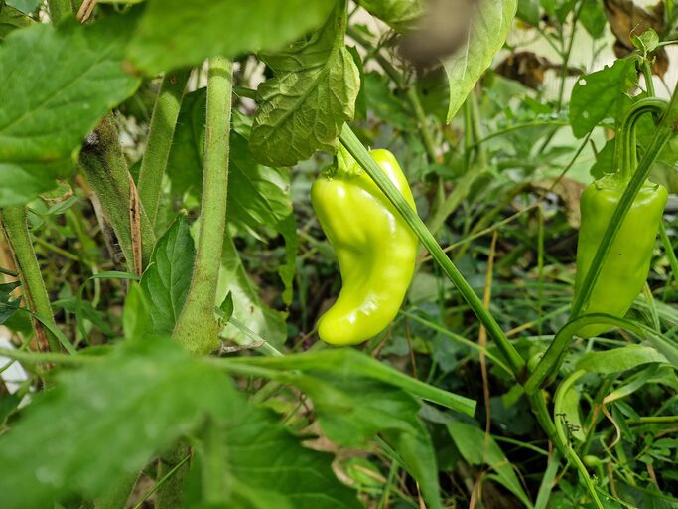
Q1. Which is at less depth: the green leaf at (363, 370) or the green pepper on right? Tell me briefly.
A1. Going with the green leaf.

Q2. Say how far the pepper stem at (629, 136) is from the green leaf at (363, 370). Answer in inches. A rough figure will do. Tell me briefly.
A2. Around 10 inches, point to point.

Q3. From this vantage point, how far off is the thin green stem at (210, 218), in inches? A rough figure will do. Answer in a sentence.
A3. The thin green stem at (210, 218) sits about 18 inches away.

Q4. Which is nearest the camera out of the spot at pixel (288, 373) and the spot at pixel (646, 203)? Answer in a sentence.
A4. It looks like the spot at pixel (288, 373) is nearer.

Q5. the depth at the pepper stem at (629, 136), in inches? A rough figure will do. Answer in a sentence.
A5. That's 21 inches.

